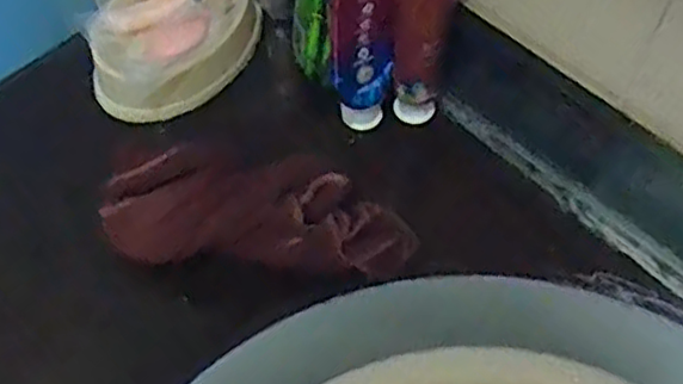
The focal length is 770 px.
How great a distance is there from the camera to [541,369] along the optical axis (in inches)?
17.14

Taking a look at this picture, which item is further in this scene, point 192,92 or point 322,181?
point 192,92

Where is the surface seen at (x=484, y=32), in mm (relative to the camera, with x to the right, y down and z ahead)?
(97, -108, 523)

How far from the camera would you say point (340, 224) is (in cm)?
46.9

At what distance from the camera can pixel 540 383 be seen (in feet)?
1.436

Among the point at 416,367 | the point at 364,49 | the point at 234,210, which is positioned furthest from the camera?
the point at 364,49

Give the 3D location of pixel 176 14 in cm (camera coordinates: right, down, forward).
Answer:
(-12.2, -13.1, 56.4)

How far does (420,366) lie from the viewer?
1.395ft

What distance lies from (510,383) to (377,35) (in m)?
0.240

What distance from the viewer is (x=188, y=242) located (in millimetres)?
468

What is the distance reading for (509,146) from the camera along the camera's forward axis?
55.5 centimetres

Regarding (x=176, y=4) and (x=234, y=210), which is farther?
(x=176, y=4)

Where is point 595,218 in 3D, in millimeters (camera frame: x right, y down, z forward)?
(173, 18, 529)

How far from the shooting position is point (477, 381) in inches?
17.14

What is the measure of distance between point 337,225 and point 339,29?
0.125 metres

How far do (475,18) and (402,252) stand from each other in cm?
16.4

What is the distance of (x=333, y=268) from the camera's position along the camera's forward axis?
48.5cm

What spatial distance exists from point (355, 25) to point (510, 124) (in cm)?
13.7

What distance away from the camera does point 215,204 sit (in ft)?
1.531

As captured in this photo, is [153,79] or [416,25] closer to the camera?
[416,25]

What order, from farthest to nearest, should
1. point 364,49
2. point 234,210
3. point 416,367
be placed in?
point 364,49 → point 234,210 → point 416,367

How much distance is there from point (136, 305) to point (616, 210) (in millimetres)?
511

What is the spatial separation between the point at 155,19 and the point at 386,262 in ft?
0.812
